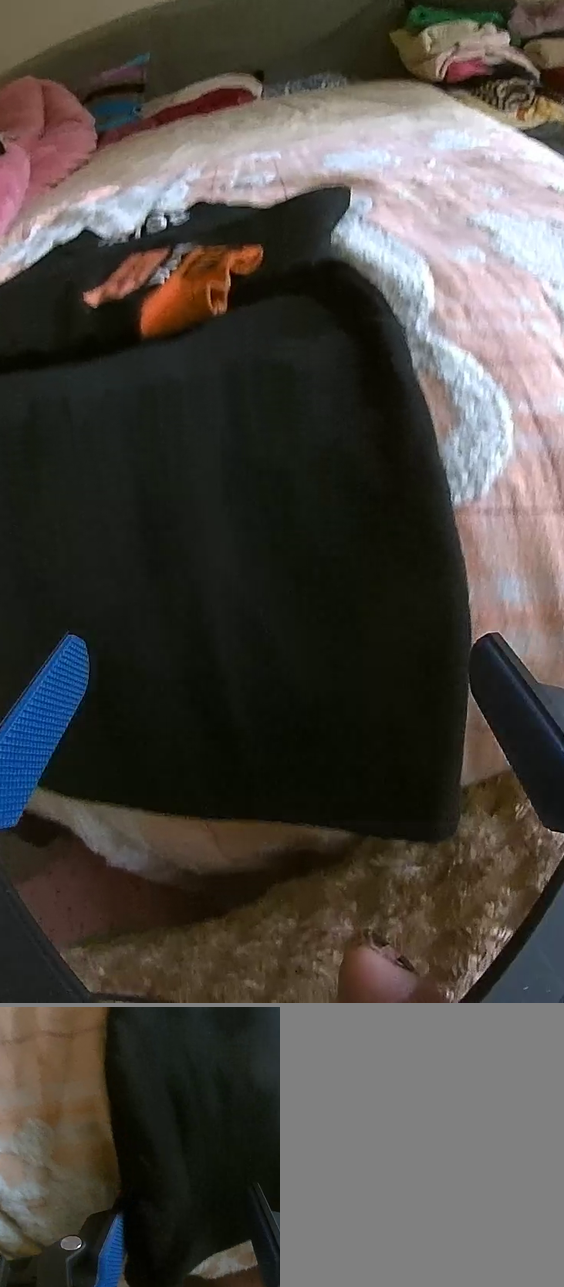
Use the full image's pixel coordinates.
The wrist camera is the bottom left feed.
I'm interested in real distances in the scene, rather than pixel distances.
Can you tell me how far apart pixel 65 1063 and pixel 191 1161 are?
67 mm

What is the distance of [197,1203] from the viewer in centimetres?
11.2

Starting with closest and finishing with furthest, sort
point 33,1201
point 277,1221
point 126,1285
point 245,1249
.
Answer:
point 277,1221 < point 33,1201 < point 126,1285 < point 245,1249

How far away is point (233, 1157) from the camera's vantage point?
11.6 cm

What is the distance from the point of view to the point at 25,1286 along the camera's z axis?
7.1 centimetres

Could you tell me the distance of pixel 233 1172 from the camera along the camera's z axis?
118 millimetres

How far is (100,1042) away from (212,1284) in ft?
0.980

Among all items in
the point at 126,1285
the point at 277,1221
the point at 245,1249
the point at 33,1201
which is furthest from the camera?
the point at 245,1249

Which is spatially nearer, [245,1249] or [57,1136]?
[57,1136]

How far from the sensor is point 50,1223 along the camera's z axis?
0.109 metres

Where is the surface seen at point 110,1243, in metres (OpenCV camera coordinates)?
(-0.010, 0.031, 0.086)

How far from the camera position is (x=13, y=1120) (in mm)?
108

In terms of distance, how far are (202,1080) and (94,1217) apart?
0.224 feet

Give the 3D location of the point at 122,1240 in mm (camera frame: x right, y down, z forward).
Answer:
(-7, 35, 102)

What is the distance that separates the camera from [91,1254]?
8.0 cm

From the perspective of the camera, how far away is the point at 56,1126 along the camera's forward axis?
0.364 ft

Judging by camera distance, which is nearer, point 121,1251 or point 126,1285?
point 121,1251

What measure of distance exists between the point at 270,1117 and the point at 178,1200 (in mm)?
61

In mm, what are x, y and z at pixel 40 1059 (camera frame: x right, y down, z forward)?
(-44, -36, 112)

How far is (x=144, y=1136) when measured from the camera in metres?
0.099

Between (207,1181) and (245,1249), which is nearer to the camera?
(207,1181)

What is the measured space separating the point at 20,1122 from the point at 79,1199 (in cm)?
4.0

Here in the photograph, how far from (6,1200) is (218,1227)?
93mm
